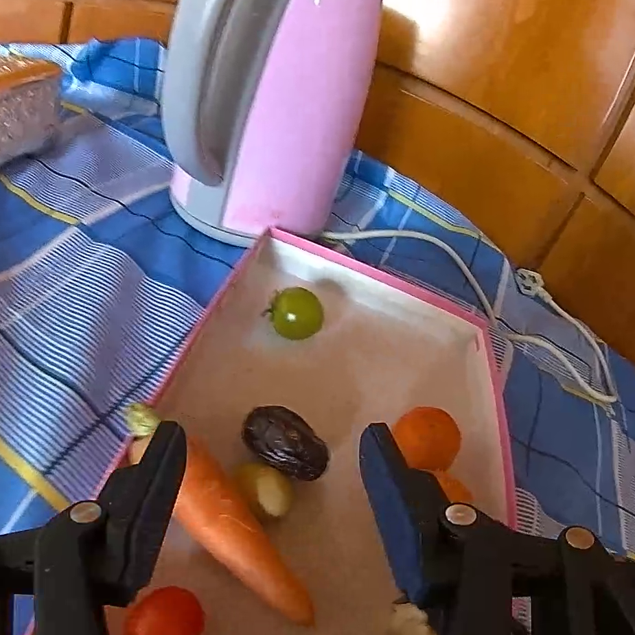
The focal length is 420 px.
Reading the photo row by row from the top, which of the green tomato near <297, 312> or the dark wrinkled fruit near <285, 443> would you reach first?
the green tomato

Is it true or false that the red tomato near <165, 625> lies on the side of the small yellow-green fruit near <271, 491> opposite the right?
true

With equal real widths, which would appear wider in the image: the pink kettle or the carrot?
the carrot

